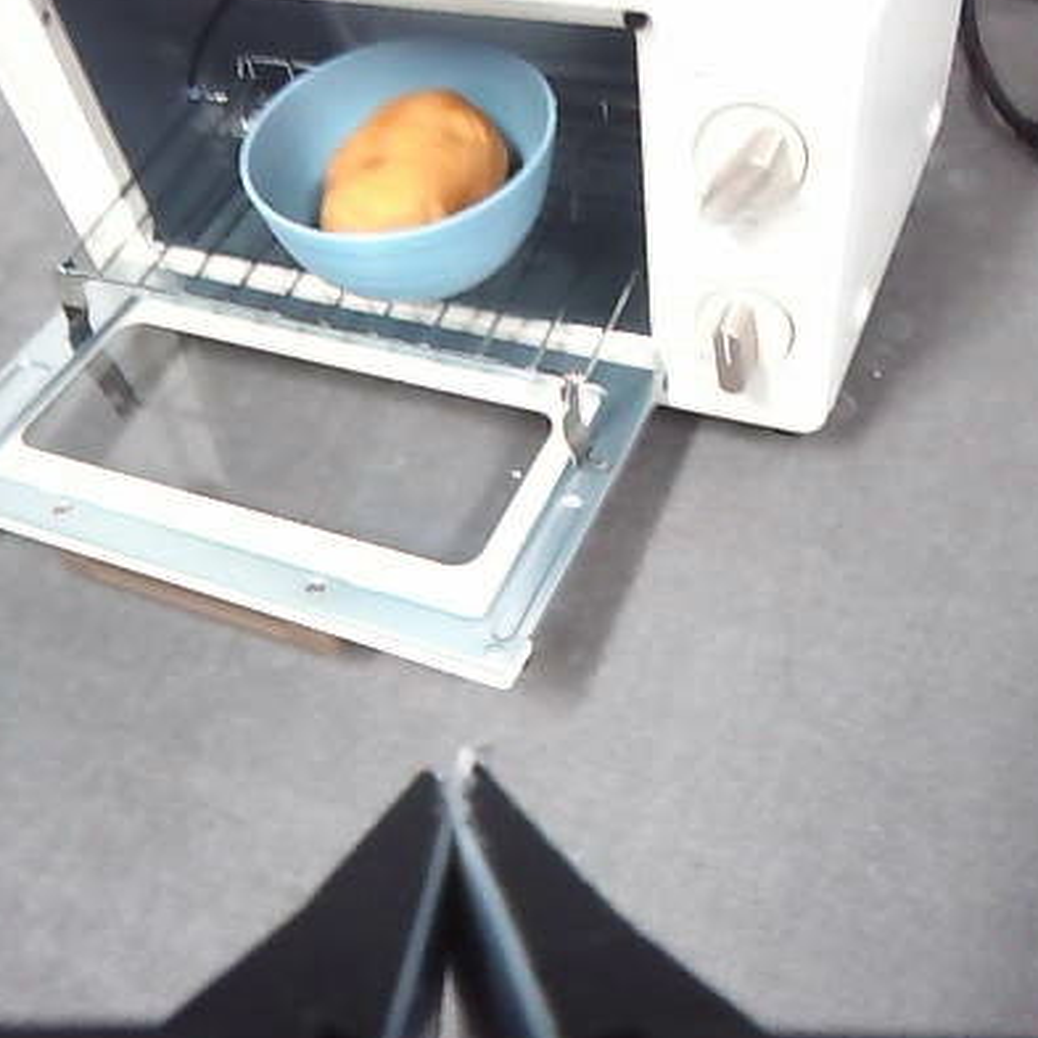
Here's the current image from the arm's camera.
the blue bowl at <421, 265> width (real): 11.6 cm
camera depth of the orange-brown potato at <426, 159>: 43.5 cm
sensor-to-blue bowl at <421, 265> distance: 42.4 cm
the orange-brown potato at <426, 159> width (real): 7.0 cm
viewer distance to the Toshiba toaster oven at <379, 471>: 54.3 cm
